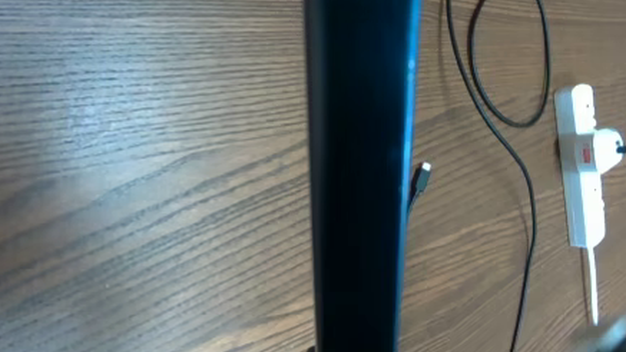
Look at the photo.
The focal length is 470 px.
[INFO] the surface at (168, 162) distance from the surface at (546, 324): 49.0 cm
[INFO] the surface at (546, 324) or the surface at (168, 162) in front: The surface at (168, 162)
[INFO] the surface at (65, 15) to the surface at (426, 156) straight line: 29.0 cm
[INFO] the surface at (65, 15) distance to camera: 26.6 cm
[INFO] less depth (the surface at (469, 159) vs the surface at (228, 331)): The surface at (228, 331)
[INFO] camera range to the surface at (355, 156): 4.8 cm
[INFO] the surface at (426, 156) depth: 42.3 cm
